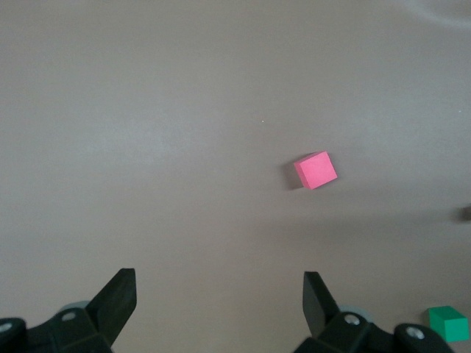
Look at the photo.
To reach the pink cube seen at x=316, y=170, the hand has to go right.
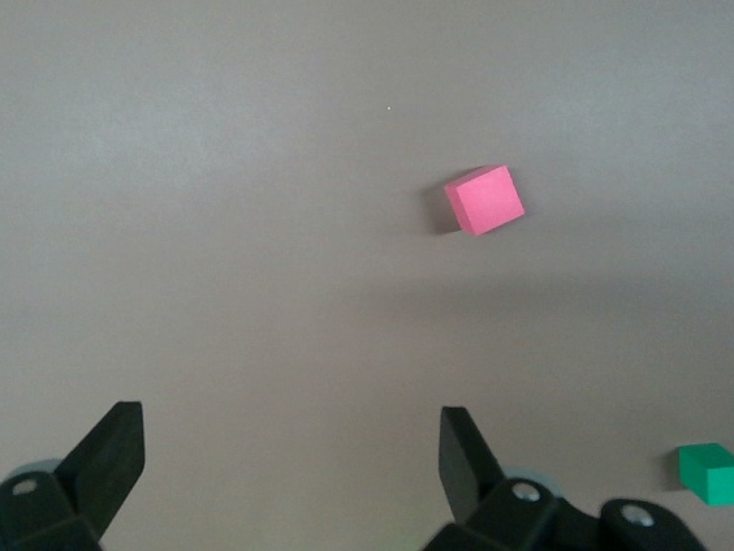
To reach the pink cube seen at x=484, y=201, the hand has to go right.
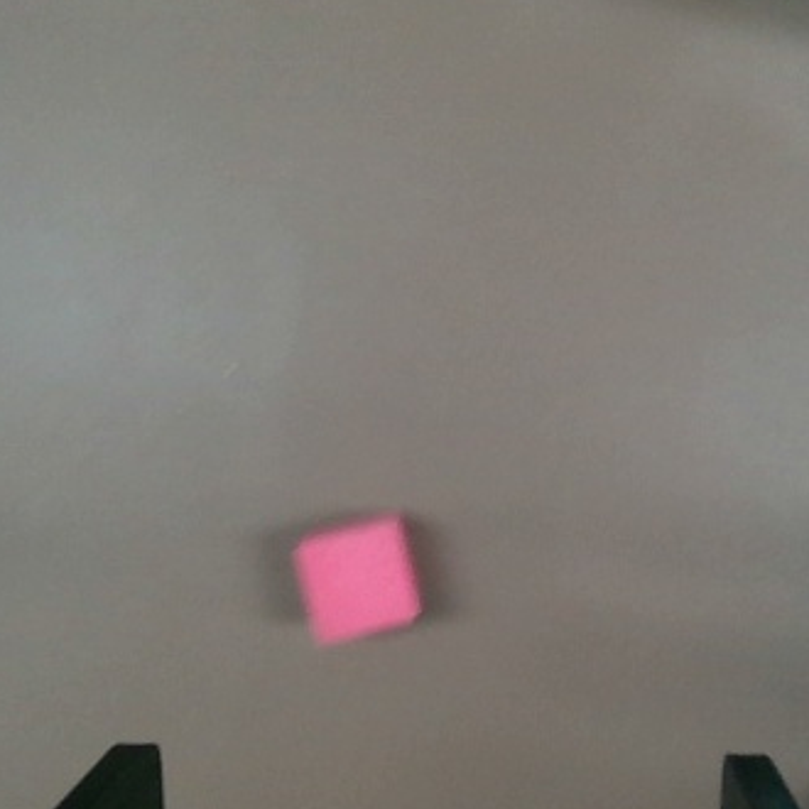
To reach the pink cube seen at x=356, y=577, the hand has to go left.
